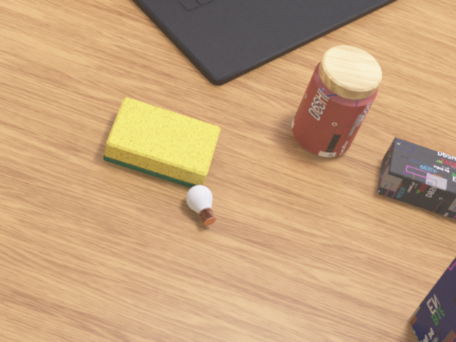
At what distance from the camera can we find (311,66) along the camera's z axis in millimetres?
1051

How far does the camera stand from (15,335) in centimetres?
78.8

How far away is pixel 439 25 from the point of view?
3.741 feet

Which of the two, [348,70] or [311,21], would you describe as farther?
[311,21]

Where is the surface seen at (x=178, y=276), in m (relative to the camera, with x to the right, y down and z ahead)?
(-0.043, 0.091, 0.856)

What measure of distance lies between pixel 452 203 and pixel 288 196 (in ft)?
0.52

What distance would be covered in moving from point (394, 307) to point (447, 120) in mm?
253

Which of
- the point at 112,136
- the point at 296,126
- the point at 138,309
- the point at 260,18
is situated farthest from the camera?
the point at 260,18

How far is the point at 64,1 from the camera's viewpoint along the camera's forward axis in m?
1.03

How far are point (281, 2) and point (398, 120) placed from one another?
0.18m

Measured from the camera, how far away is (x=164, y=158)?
897mm

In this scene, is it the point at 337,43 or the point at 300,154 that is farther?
the point at 337,43

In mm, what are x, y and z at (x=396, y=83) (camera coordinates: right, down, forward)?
(182, -95, 1065)

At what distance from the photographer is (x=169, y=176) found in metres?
0.91

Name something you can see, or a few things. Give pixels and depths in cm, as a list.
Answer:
- bulb (201, 203): 88.4 cm

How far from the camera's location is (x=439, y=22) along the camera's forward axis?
114.4 cm

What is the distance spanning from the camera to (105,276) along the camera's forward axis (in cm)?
83.9

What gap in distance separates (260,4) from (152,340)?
0.43m
